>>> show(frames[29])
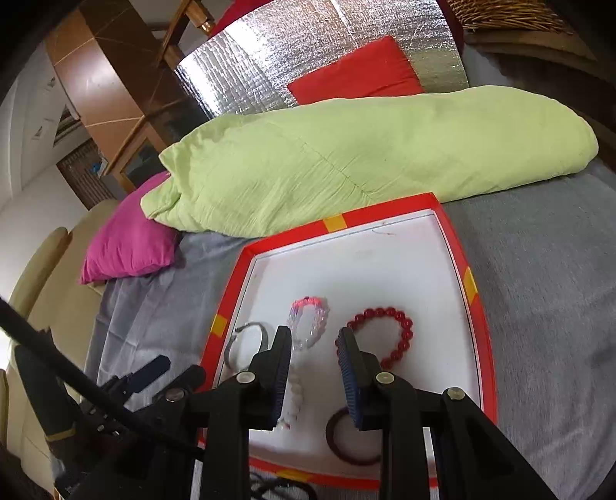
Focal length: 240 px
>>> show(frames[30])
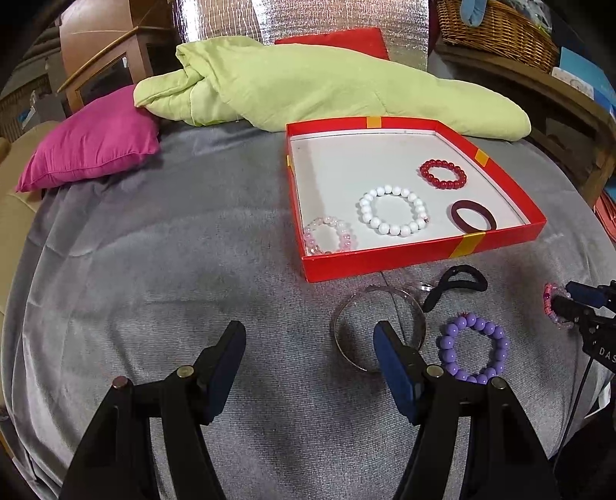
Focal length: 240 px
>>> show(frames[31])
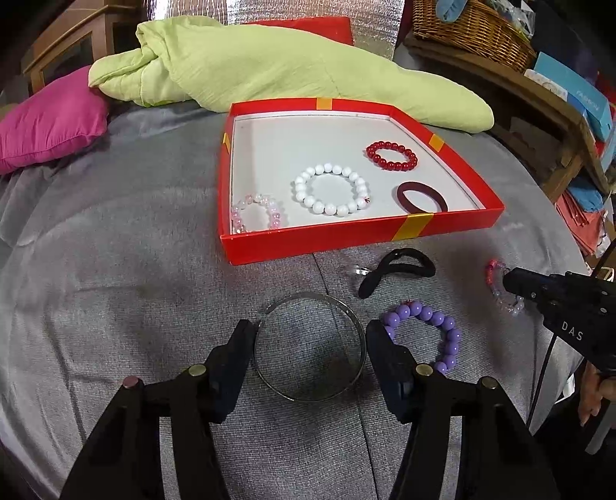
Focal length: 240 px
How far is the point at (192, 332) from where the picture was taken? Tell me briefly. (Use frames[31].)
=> 12.6cm from the camera.
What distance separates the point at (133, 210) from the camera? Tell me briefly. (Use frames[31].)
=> Looks like 18.2cm.
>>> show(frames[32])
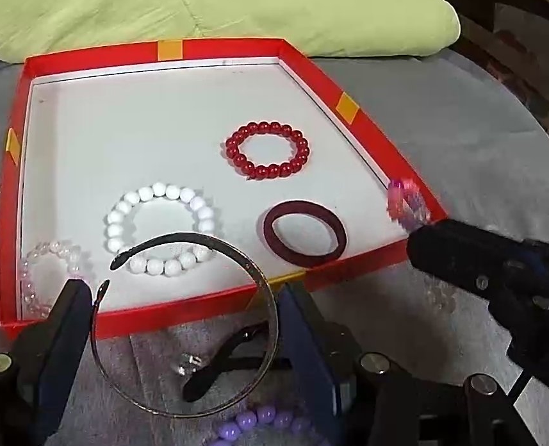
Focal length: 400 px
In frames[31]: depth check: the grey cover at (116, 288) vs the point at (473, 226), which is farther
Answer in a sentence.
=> It would be the point at (473, 226).
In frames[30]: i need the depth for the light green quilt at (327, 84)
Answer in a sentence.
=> The camera is 31.3cm from the light green quilt at (327, 84).
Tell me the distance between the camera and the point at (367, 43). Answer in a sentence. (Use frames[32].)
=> It's 45.9cm away.
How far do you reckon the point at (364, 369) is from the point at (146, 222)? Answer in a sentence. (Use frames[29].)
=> The distance is about 58.5cm.
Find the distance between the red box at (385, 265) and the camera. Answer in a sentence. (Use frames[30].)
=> The camera is 17.0cm from the red box at (385, 265).
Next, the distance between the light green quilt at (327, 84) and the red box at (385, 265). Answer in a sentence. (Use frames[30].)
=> The distance is about 33.5cm.
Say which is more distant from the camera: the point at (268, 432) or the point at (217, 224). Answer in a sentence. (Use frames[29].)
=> The point at (217, 224) is further.
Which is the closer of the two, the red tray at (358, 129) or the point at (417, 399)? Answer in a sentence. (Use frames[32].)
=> That would be the point at (417, 399).
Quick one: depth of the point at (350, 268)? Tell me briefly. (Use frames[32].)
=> Approximately 22.2cm.
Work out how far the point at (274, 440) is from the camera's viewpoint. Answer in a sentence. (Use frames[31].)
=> It's 9.9cm away.
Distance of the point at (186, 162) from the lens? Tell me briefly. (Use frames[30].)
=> Maybe 37.3cm.
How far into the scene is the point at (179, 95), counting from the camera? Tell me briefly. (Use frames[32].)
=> 32.4cm.
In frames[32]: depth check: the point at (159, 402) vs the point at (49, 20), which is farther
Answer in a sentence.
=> I'd go with the point at (49, 20).
